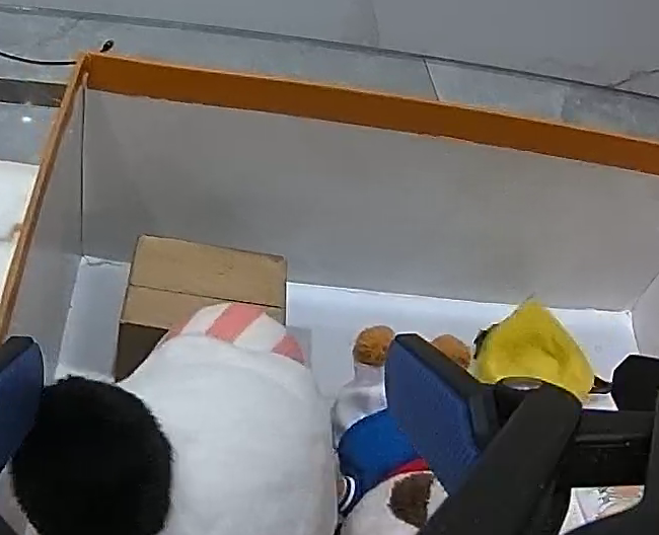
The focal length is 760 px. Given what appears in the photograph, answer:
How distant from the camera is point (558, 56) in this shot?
4.169 ft

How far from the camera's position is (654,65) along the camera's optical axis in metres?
1.28

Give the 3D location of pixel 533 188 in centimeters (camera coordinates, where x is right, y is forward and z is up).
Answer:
(8.2, 29.8, 3.0)

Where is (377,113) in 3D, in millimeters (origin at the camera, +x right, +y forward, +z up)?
(18, 266, 54)

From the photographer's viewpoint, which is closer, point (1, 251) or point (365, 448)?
point (365, 448)

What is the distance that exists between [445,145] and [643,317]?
157 mm

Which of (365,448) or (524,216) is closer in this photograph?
(365,448)

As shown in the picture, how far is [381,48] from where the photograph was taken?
3.982 ft

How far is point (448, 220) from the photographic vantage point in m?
0.31

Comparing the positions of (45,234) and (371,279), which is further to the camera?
(371,279)

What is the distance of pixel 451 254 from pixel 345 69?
0.91 m

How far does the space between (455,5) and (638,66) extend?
0.39 metres

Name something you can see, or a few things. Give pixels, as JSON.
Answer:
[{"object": "orange-rimmed box", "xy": [400, 104]}, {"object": "black ear", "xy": [95, 466]}]

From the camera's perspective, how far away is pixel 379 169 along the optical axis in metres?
0.28

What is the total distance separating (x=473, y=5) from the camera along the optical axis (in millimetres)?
1175

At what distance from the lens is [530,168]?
29.1 cm

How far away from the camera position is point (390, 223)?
1.007 feet

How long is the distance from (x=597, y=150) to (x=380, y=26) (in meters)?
0.96
